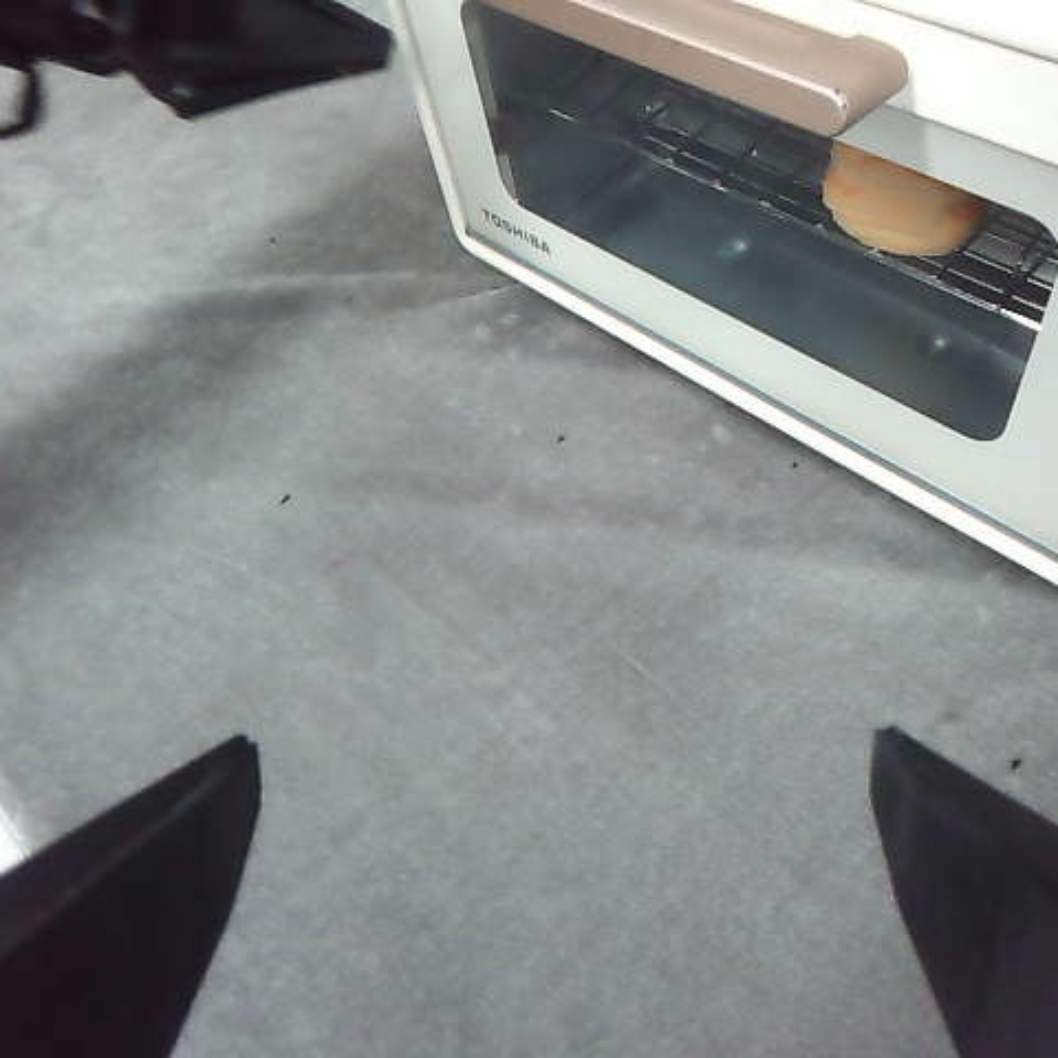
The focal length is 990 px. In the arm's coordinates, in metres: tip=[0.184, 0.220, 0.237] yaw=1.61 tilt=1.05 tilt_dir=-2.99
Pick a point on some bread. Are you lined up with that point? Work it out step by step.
Bread: at (891, 208)
Spot straight below the gripper: below the image
Error right in the image ≈ 0.088 m
Error up in the image ≈ 0.227 m
Image right, in the arm's axes = (cos(yaw), sin(yaw)) = (cos(1.61), sin(1.61)) = (-0.039, 0.999)
Image up, in the arm's axes = (-sin(yaw), cos(yaw)) = (-0.999, -0.039)
Move = error right × image right + error up × image up = 0.088 × (-0.039, 0.999) + 0.227 × (-0.999, -0.039) = (-0.230, 0.079) m
New position = tip + move = (0.184, 0.220) + (-0.230, 0.079) = (-0.046, 0.299) m
Length of the move = √((-0.230)² + 0.079²) = 0.243 m
Lined up (within 0.02 m)? 0.243 ≥ 0.02, so no
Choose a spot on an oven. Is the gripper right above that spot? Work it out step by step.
Oven: at (598, 192)
Spot straight below the gripper: below the image
Error right in the image ≈ -0.016 m
Error up in the image ≈ 0.370 m
Image right, in the arm's axes = (cos(yaw), sin(yaw)) = (cos(1.61), sin(1.61)) = (-0.039, 0.999)
Image up, in the arm's axes = (-sin(yaw), cos(yaw)) = (-0.999, -0.039)
Move = error right × image right + error up × image up = -0.016 × (-0.039, 0.999) + 0.370 × (-0.999, -0.039) = (-0.369, -0.030) m
New position = tip + move = (0.184, 0.220) + (-0.369, -0.030) = (-0.185, 0.190) m
Length of the move = √((-0.369)² + (-0.030)²) = 0.370 m
Lined up (within 0.02 m)? 0.370 ≥ 0.02, so no
